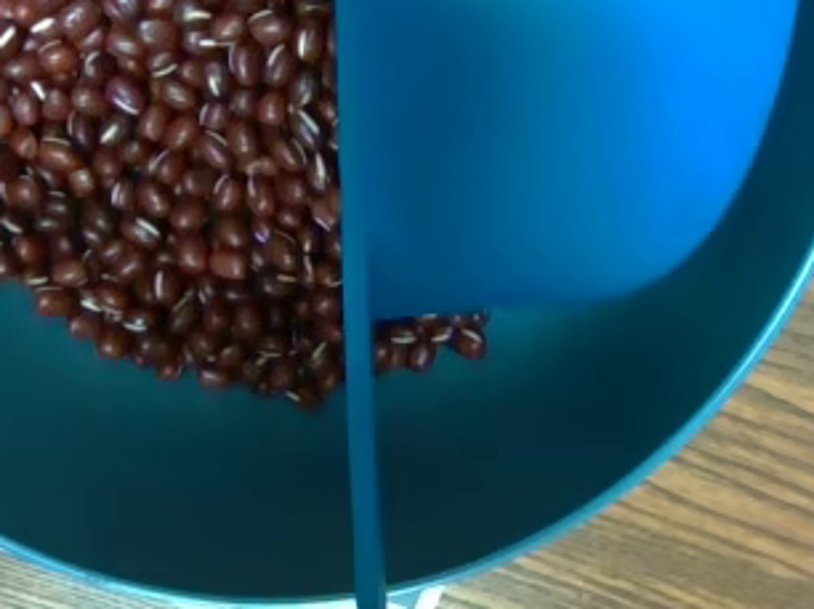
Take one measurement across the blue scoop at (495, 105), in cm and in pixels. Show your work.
Real size ~ 7.0 cm
Endpoints: (341, 105), (770, 105)
Apparent size = 770 - 341 = 429 px
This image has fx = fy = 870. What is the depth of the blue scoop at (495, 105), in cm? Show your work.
Distance = focal length * real size / apparent size = 870 * 7.0 / 429 = 14.2 cm
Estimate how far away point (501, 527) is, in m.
0.134
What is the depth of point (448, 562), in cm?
13.2
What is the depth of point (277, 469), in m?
0.164
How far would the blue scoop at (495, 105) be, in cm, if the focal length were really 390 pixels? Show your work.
Distance = focal length * real size / apparent size = 390 * 7.0 / 429 = 6.4 cm
